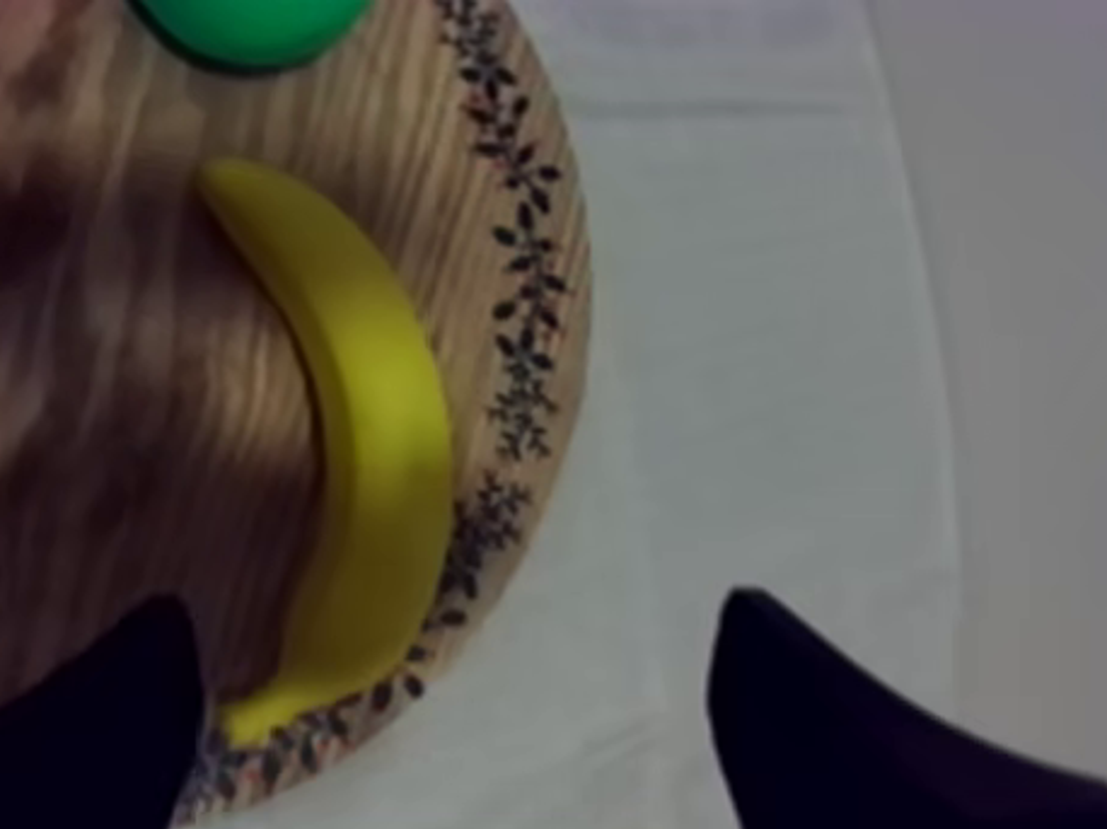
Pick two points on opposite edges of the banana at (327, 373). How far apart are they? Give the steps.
Physical span ~ 12.3 cm
Opposite edges: (320, 195), (340, 697)
Apparent span = sqrt((340 - 320)**2 + (697 - 195)**2) = 502 px
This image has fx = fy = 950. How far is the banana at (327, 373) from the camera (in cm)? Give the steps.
Depth = focal length * physical span / apparent span = 950 * 12.3 / 502 = 23.3 cm
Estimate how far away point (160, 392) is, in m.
0.23
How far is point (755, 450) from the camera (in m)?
0.33
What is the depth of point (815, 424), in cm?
34.6
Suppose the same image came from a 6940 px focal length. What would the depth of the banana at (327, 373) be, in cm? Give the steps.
Depth = focal length * physical span / apparent span = 6940 * 12.3 / 502 = 170.0 cm
